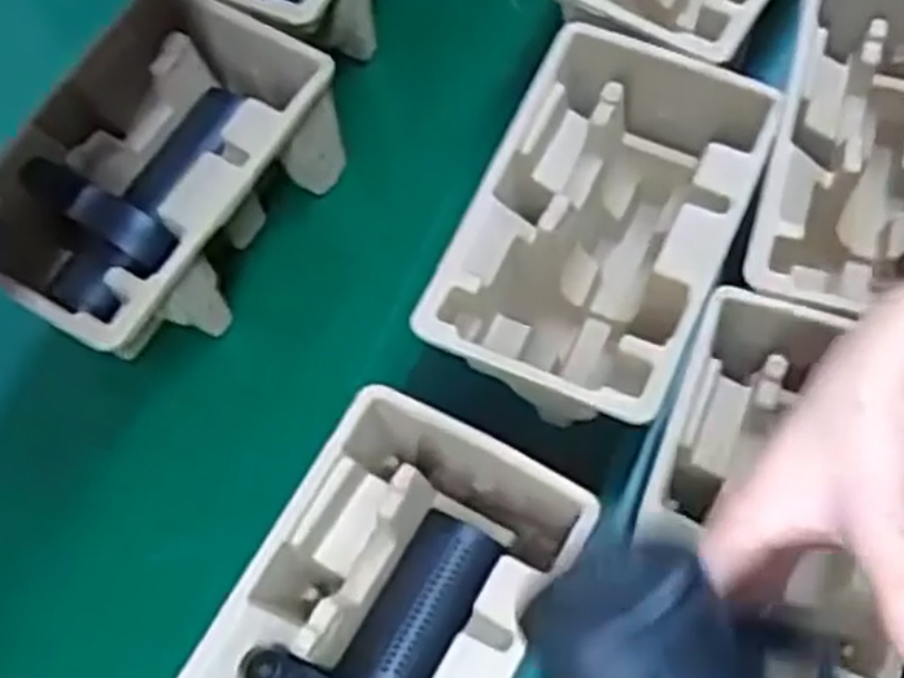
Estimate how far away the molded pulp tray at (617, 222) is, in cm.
60.0
